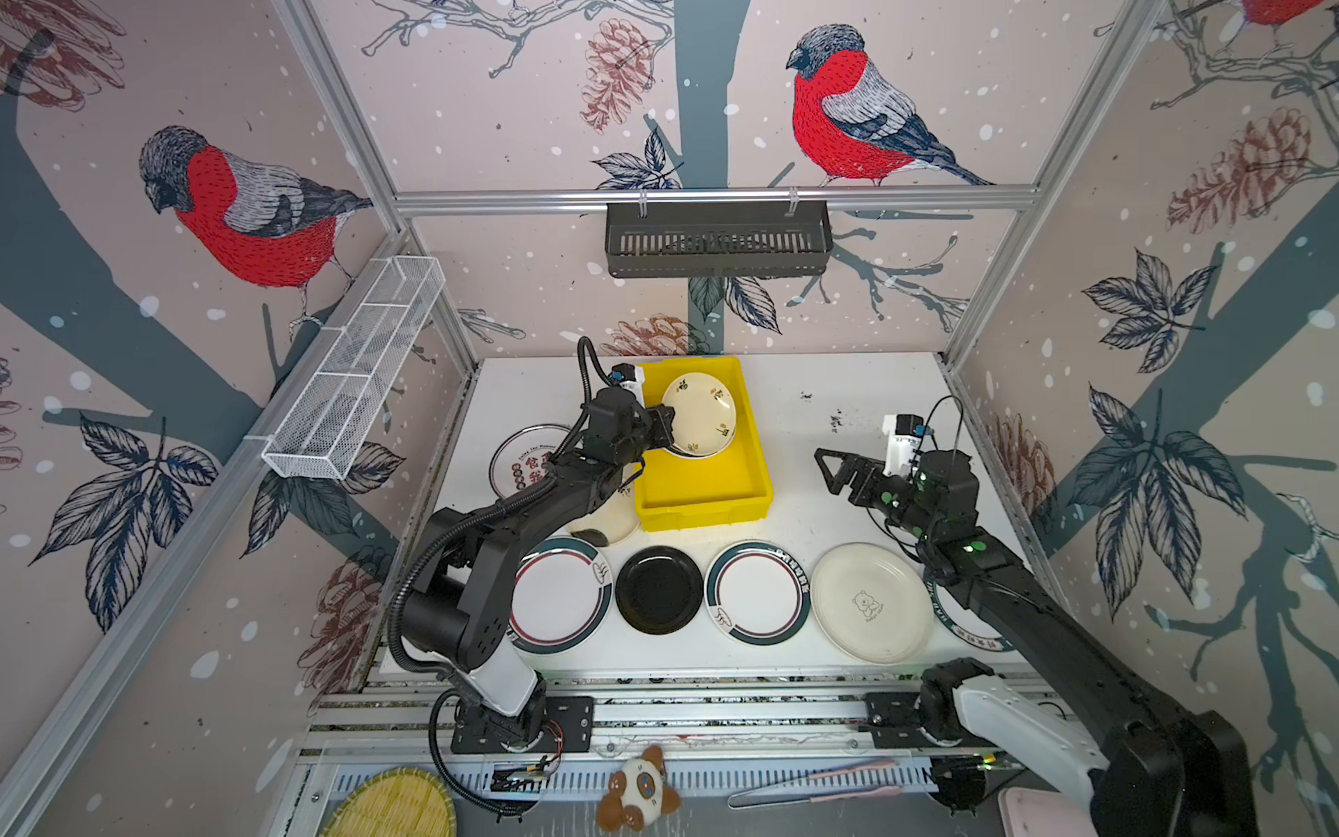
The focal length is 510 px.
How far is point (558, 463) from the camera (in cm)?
67.2
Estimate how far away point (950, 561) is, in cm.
59.5
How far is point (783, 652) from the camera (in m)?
0.805
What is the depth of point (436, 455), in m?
1.136
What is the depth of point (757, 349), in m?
1.279
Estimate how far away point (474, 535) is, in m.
0.502
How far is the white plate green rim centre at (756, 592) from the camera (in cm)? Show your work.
Real size ≈ 17.5 cm
Edge pixels: (709, 568), (804, 616)
Size in the image = √((804 − 709)² + (616 − 568)²) = 106 px
Depth = focal length × real size / size in the image = 510 × 17.5 / 106 = 84.2 cm
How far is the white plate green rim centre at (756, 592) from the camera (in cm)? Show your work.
Real size ≈ 18.1 cm
Edge pixels: (733, 640), (780, 545)
Size in the image = √((780 − 733)² + (640 − 545)²) = 106 px
Depth = focal length × real size / size in the image = 510 × 18.1 / 106 = 87.1 cm
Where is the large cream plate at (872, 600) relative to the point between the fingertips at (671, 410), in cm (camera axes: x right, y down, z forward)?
34.4, 32.2, -5.1
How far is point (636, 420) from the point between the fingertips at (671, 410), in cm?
11.8
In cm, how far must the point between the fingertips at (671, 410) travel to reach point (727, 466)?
20.2
